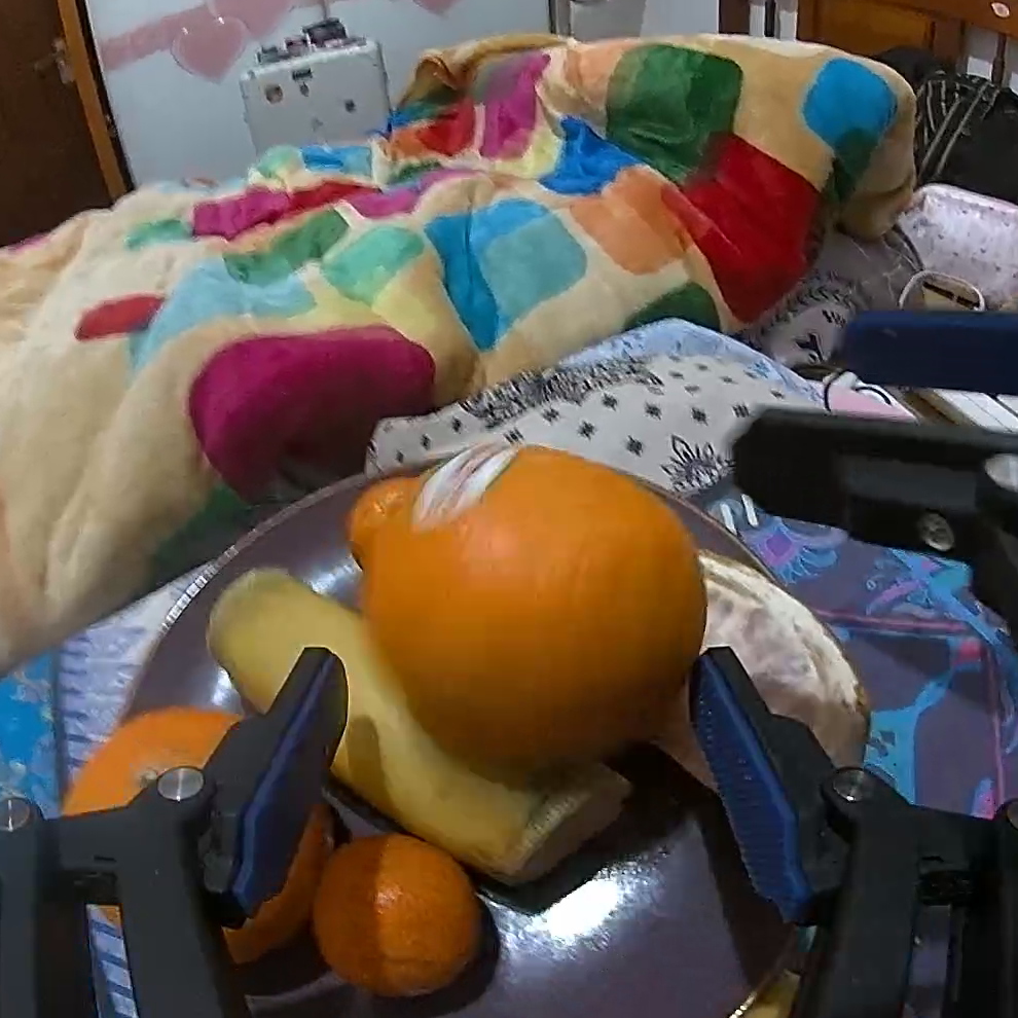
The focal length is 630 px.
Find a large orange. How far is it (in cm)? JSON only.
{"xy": [532, 596], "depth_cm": 9.4}
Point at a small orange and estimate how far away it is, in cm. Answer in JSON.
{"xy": [395, 912], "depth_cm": 9.9}
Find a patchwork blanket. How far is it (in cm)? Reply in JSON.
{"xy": [69, 421], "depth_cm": 35.2}
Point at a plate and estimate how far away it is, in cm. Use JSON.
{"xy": [612, 968], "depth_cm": 10.8}
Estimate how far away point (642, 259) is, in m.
0.455
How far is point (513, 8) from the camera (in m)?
1.593
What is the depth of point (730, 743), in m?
0.088
